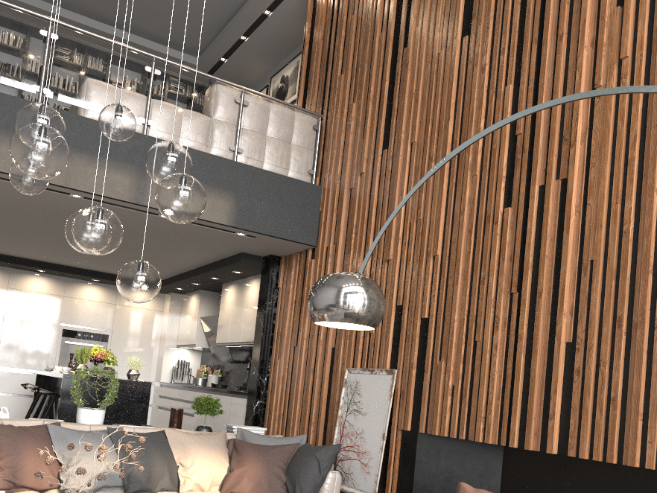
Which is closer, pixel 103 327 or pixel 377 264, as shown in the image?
pixel 377 264

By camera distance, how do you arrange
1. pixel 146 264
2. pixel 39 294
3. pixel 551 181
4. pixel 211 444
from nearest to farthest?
pixel 146 264 < pixel 551 181 < pixel 211 444 < pixel 39 294

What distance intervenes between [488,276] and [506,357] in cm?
59

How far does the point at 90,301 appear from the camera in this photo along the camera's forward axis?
9.87m

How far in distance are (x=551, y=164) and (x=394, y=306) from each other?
1.69 metres

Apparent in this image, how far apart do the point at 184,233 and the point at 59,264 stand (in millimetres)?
3634

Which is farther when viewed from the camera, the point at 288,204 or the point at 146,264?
the point at 288,204

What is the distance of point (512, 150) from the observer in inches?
173

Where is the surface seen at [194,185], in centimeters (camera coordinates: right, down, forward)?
(-63, -28, 319)

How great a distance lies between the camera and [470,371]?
13.9ft

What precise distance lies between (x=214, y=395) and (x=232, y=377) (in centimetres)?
117

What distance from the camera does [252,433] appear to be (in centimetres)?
527

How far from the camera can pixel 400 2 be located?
606cm

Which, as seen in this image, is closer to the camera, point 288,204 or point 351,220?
point 351,220

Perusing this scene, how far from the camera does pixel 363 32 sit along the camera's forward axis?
6.53m

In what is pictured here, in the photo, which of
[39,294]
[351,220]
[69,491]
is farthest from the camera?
[39,294]

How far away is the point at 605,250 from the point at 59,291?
823 cm

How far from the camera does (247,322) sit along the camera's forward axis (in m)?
7.83

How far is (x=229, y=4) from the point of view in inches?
347

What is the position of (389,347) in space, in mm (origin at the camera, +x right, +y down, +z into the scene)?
(476, 788, 5058)

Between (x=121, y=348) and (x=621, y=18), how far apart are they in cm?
829

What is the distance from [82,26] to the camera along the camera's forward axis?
9.34m

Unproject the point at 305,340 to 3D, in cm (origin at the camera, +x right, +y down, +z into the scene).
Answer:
(-23, 91, 631)
